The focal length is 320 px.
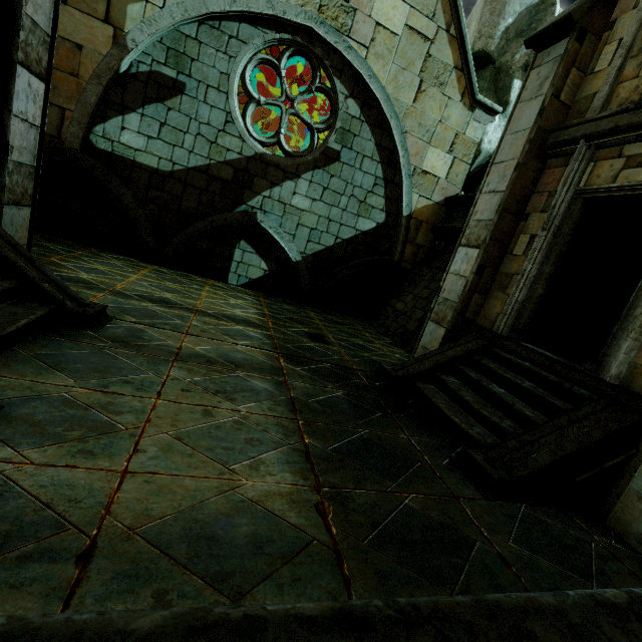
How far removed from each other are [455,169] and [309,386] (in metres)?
9.00

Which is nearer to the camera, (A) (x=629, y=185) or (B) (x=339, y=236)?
(A) (x=629, y=185)

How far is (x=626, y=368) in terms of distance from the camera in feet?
13.0

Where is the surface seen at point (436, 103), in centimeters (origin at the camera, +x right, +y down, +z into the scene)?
(333, -624, 923)

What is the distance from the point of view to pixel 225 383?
373 centimetres

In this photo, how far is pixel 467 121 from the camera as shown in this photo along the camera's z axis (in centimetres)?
959

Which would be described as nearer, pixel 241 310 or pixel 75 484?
pixel 75 484

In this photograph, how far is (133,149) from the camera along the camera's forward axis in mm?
7898

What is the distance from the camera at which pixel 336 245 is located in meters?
9.80

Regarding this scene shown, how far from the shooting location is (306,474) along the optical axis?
271 cm

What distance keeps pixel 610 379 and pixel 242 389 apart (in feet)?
14.9

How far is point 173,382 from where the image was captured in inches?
134

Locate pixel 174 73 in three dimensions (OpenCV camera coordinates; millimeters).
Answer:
(-3498, -5886, 7641)

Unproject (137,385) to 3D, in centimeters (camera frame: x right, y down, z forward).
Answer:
(-180, 64, 315)

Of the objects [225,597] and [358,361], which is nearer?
[225,597]

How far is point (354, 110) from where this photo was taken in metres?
8.82

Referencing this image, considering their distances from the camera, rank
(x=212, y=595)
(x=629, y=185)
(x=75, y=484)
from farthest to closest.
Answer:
(x=629, y=185) > (x=75, y=484) > (x=212, y=595)

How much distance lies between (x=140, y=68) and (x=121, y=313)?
649 cm

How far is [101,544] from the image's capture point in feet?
5.58

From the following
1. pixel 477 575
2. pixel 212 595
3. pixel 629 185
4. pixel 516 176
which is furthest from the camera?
pixel 516 176

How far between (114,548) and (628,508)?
4602mm

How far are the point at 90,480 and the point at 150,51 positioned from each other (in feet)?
30.7

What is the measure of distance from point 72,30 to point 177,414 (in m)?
9.16
